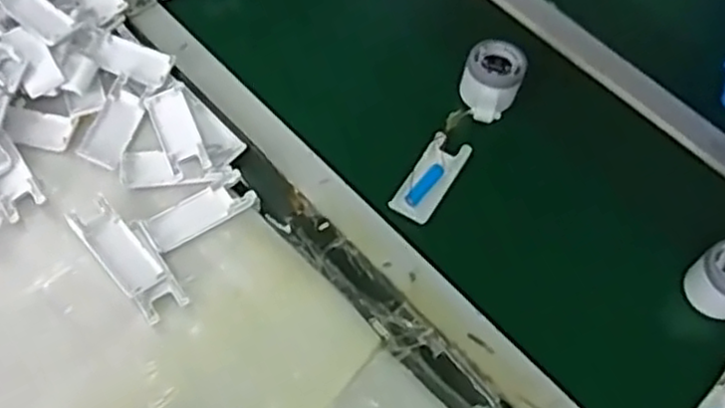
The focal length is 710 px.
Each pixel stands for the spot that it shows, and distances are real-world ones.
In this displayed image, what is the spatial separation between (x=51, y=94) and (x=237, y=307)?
298 mm

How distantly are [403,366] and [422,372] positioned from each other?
0.057ft

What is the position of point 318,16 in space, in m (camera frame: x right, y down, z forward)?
(-0.054, -0.223, 0.867)

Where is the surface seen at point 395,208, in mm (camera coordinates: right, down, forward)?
(31, 5, 683)

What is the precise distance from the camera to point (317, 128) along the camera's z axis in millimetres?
871

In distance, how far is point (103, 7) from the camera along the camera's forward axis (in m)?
0.754

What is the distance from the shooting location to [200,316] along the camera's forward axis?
0.594 meters

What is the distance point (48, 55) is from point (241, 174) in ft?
0.732

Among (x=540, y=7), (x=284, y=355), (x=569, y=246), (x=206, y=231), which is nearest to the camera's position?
(x=284, y=355)

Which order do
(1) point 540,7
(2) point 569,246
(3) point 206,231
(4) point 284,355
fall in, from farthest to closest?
(1) point 540,7 → (2) point 569,246 → (3) point 206,231 → (4) point 284,355

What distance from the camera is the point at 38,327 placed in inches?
22.91

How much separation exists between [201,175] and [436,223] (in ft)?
0.753

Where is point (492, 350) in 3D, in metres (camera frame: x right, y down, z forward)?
(0.114, 0.130, 0.621)

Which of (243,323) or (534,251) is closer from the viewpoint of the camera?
(243,323)

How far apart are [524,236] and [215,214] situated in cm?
30.3

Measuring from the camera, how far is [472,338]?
2.054 ft

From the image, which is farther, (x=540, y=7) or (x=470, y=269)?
(x=540, y=7)

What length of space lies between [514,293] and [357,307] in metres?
0.161

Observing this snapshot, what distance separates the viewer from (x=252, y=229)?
0.644 m

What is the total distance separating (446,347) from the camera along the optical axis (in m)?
0.619

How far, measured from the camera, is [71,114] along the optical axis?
0.703 meters

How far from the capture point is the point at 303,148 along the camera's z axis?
0.725 meters
